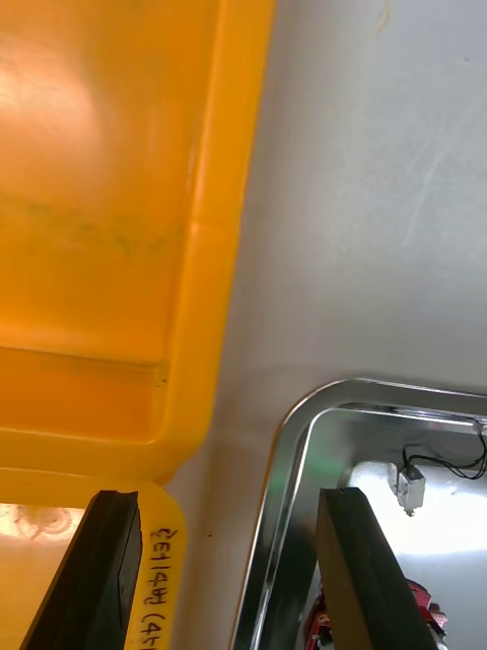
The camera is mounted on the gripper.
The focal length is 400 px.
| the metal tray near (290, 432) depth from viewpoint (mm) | 187 |
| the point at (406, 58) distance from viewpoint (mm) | 185 |
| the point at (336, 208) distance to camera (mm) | 199 |
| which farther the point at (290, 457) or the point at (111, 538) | point at (290, 457) |
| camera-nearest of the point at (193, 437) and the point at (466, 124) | point at (193, 437) |
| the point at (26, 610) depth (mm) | 227 |
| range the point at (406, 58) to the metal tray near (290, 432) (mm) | 184 |
